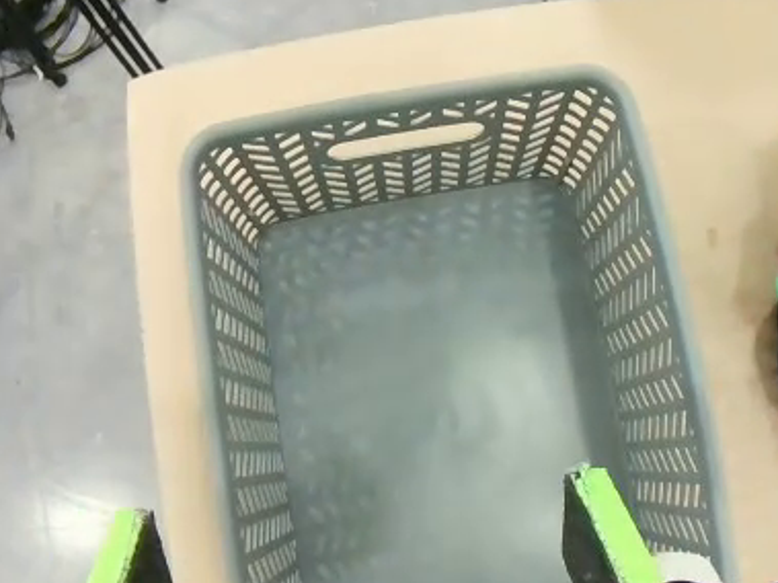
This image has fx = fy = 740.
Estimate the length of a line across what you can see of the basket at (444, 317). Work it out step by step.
Actual size ≈ 21.9 cm
Opposite edges: (223, 444), (694, 386)
Size in the image = √((694 − 223)² + (444 − 386)²) = 475 px
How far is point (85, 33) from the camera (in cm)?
152.3
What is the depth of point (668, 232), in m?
0.33
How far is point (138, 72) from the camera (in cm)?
130.9
